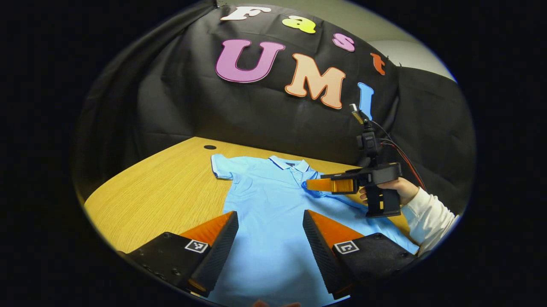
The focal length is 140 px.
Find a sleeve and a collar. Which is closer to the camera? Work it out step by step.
Sleeve: pixel (227, 166), depth ≈ 37.4 cm
Collar: pixel (301, 164), depth ≈ 51.5 cm
Depths: 37.4 < 51.5
Answer: sleeve
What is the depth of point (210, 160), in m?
0.40
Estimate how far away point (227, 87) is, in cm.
53.3
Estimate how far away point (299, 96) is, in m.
0.58
